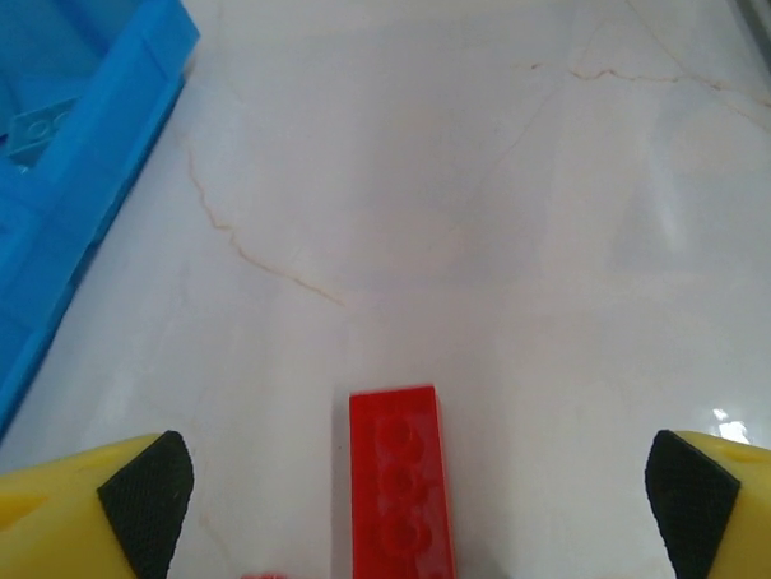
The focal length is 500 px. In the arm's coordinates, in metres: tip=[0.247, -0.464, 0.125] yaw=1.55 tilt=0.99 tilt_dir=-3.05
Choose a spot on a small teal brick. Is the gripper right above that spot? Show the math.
Small teal brick: at (32, 131)
Going straight down, the gripper lands at: (464, 511)
Error right in the picture ≈ -0.232 m
Error up in the picture ≈ 0.196 m
Picture right, in the arm's axes = (cos(yaw), sin(yaw)) = (cos(1.55), sin(1.55)) = (0.021, 1.000)
Picture up, in the arm's axes = (-sin(yaw), cos(yaw)) = (-1.000, 0.021)
Move = error right × picture right + error up × picture up = -0.232 × (0.021, 1.000) + 0.196 × (-1.000, 0.021) = (-0.201, -0.228) m
Target = tip + move = (0.247, -0.464) + (-0.201, -0.228) = (0.046, -0.692) m
Distance to move = √((-0.201)² + (-0.228)²) = 0.304 m
Lined up (within 0.02 m)? 0.304 ≥ 0.02, so no
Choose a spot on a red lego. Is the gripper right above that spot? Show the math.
Red lego: at (400, 520)
Going straight down, the gripper lands at: (464, 511)
Error right in the picture ≈ -0.019 m
Error up in the picture ≈ -0.005 m
Picture right, in the arm's axes = (cos(yaw), sin(yaw)) = (cos(1.55), sin(1.55)) = (0.021, 1.000)
Picture up, in the arm's axes = (-sin(yaw), cos(yaw)) = (-1.000, 0.021)
Move = error right × picture right + error up × picture up = -0.019 × (0.021, 1.000) + (-0.005) × (-1.000, 0.021) = (0.005, -0.019) m
Target = tip + move = (0.247, -0.464) + (0.005, -0.019) = (0.252, -0.483) m
Distance to move = √(0.005² + (-0.019)²) = 0.01965 m
Lined up (within 0.02 m)? 0.01965 < 0.02, so yes
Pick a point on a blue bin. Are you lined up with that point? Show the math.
Blue bin: at (97, 40)
Going straight down, the gripper lands at: (464, 511)
Error right in the picture ≈ -0.208 m
Error up in the picture ≈ 0.263 m
Picture right, in the arm's axes = (cos(yaw), sin(yaw)) = (cos(1.55), sin(1.55)) = (0.021, 1.000)
Picture up, in the arm's axes = (-sin(yaw), cos(yaw)) = (-1.000, 0.021)
Move = error right × picture right + error up × picture up = -0.208 × (0.021, 1.000) + 0.263 × (-1.000, 0.021) = (-0.267, -0.202) m
Target = tip + move = (0.247, -0.464) + (-0.267, -0.202) = (-0.020, -0.666) m
Distance to move = √((-0.267)² + (-0.202)²) = 0.335 m
Lined up (within 0.02 m)? 0.335 ≥ 0.02, so no
